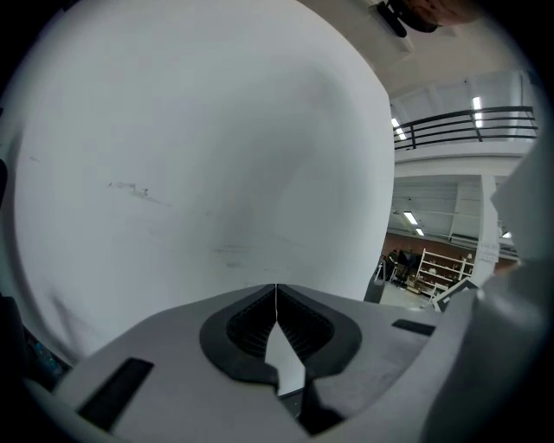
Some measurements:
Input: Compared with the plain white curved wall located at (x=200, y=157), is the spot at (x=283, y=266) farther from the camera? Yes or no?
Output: yes
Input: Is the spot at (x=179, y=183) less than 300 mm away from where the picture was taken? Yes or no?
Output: yes
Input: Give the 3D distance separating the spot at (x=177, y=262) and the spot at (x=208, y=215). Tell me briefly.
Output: I'd say 103 mm.
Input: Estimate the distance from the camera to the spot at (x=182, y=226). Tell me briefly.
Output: Its depth is about 196 mm.
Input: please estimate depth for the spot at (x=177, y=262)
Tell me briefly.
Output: The camera is 197 mm from the spot at (x=177, y=262).
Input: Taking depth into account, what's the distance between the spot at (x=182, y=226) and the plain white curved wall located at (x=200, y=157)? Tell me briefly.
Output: Close to 124 mm.
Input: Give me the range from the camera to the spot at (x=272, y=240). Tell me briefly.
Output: I'd estimate 264 mm.
